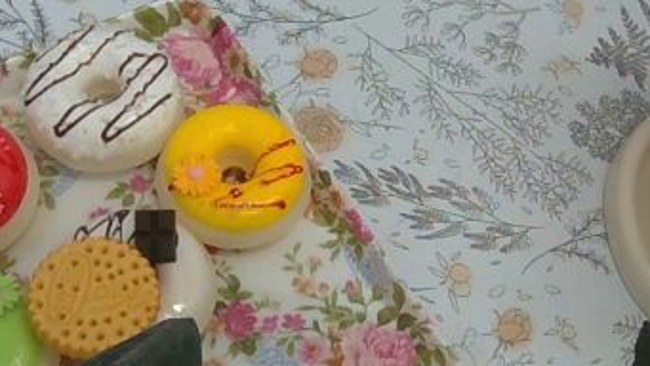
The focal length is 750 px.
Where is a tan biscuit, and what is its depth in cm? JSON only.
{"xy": [96, 296], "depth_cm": 28.4}
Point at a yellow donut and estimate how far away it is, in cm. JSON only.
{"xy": [235, 168], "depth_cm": 33.6}
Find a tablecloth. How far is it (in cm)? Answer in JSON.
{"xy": [458, 18], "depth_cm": 43.5}
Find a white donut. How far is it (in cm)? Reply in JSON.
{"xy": [107, 92], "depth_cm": 33.7}
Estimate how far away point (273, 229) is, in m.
0.34
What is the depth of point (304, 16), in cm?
40.8
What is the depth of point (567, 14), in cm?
45.7
